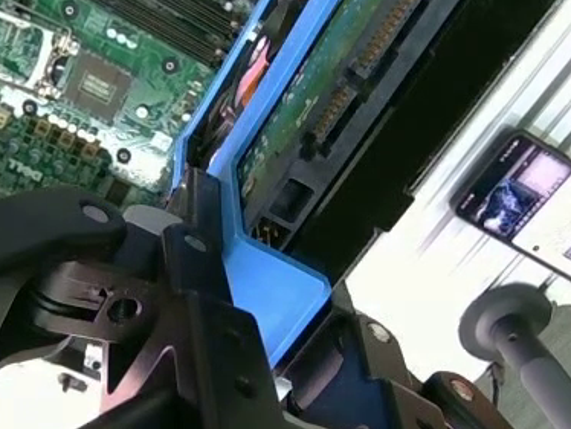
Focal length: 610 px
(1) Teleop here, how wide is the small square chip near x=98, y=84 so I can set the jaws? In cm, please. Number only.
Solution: 4.0
